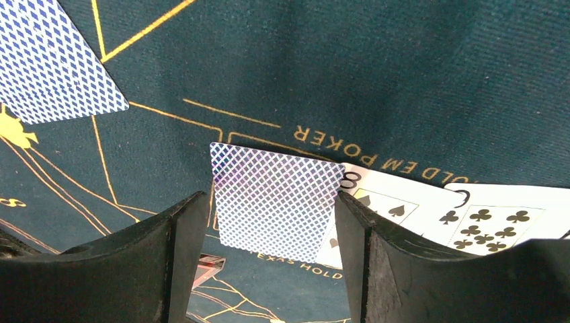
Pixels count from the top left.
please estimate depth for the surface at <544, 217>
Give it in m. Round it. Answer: I'd estimate 0.14 meters.
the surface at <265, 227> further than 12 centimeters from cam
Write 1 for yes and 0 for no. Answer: 1
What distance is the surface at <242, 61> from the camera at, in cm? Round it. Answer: Depth: 10 centimeters.
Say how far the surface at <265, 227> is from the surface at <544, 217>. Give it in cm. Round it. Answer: About 14 centimeters apart.
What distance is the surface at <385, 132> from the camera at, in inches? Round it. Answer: Roughly 5 inches from the viewpoint.
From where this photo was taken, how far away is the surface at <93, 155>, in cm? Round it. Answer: It's roughly 15 centimeters from the lens.
